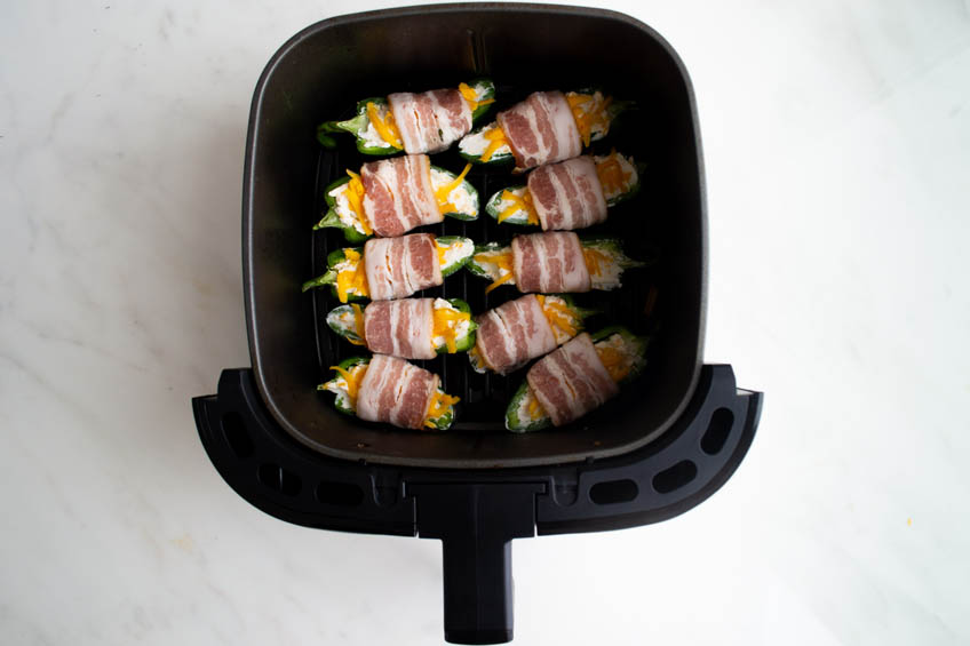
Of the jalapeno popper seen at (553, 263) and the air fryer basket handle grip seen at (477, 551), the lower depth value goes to the air fryer basket handle grip.
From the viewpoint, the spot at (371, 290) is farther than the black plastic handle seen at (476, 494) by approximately 82 millimeters.
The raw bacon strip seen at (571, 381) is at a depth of 377 millimeters.
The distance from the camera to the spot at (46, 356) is 440 millimeters.
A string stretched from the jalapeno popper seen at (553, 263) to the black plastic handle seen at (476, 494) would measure 134 millimeters.
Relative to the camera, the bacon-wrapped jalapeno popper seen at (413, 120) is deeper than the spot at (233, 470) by 64 millimeters.
